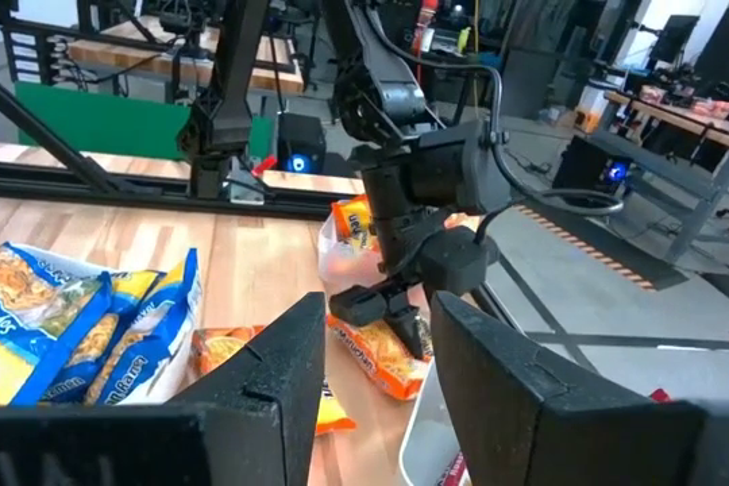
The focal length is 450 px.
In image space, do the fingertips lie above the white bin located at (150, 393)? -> yes
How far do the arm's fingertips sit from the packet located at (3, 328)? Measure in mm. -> approx. 307 millimetres
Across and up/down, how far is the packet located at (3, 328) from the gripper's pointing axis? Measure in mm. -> 242 millimetres to the left, 103 millimetres down
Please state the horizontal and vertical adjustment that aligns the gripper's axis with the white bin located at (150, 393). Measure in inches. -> 5.9 inches to the left, 6.2 inches down
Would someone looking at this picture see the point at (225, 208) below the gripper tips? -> no
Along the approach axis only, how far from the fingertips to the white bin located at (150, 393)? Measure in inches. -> approx. 6.3 inches
